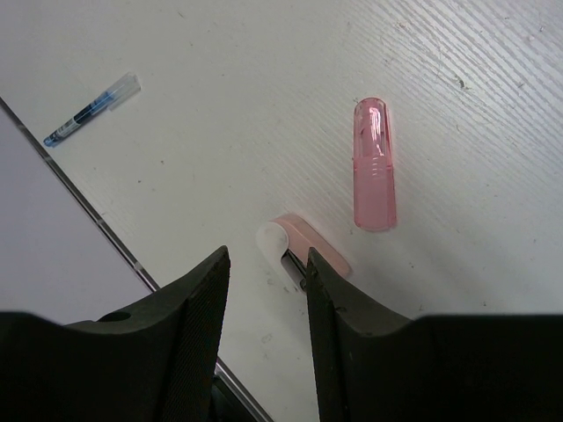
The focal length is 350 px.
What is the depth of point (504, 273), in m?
0.211
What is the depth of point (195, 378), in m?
0.090
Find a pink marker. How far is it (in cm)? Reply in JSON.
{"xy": [374, 182], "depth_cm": 22.2}
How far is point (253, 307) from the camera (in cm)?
29.5
